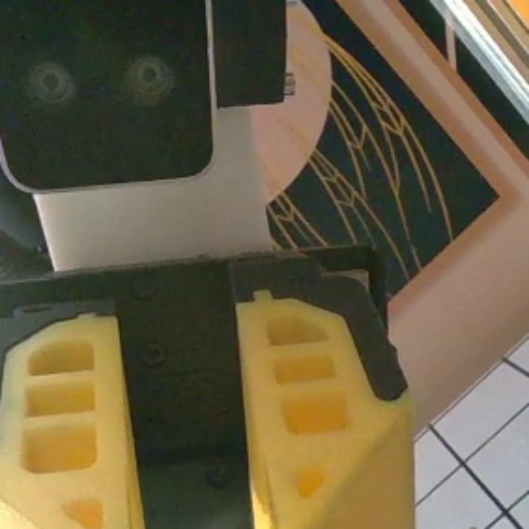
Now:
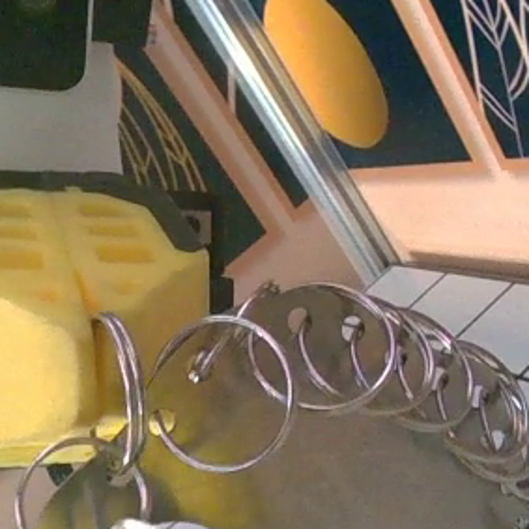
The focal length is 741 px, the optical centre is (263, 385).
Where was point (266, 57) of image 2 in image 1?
[488, 1]
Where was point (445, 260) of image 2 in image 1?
out of view
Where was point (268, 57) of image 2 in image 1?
[490, 0]
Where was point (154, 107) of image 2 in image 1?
[365, 78]
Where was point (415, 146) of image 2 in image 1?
out of view
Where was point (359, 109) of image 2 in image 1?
out of view
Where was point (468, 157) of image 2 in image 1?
out of view
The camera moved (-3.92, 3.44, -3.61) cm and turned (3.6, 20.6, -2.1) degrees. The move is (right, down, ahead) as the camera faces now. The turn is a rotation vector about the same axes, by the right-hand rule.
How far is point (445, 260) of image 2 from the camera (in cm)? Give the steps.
Same point in image 1: out of view, so can't triangulate
Estimated depth ≈ 80.8 cm
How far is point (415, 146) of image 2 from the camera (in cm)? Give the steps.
Same point in image 1: out of view, so can't triangulate
Estimated depth ≈ 70.2 cm
